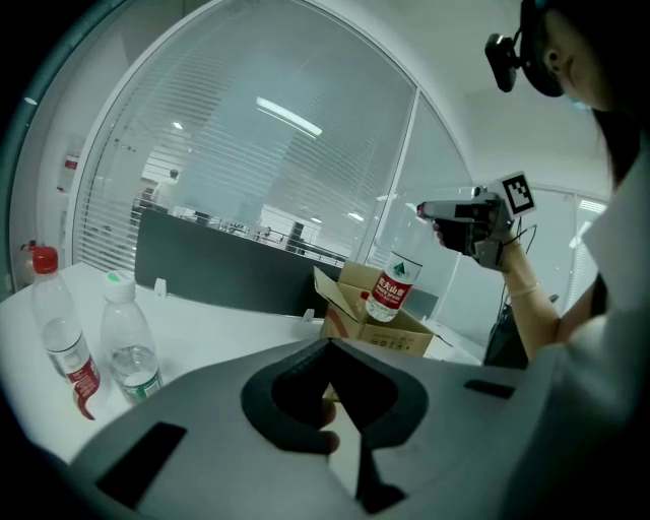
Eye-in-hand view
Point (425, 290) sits 1.13 m from the camera.
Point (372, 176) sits 0.66 m from the camera.
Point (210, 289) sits 0.42 m from the camera.
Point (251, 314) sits 0.50 m from the camera.
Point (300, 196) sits 0.55 m from the camera.
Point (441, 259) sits 1.15 m from the camera.
